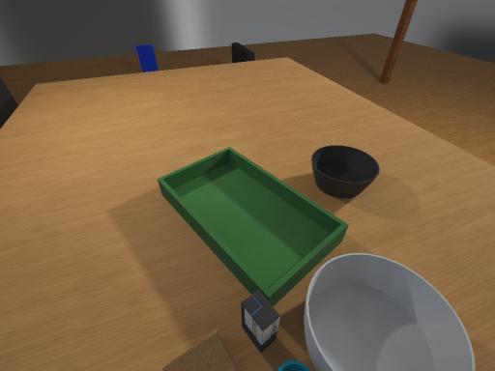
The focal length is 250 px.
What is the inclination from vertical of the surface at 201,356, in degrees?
90
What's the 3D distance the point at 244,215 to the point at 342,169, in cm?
20.2
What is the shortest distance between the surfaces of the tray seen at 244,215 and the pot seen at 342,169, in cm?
4.8
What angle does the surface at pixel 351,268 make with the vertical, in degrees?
6
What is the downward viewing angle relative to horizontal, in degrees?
41
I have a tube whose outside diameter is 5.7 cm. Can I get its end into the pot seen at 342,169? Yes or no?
yes
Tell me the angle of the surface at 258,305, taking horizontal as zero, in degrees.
0
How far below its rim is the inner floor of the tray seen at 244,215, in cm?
2.7
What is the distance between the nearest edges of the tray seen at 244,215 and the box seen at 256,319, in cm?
1.0
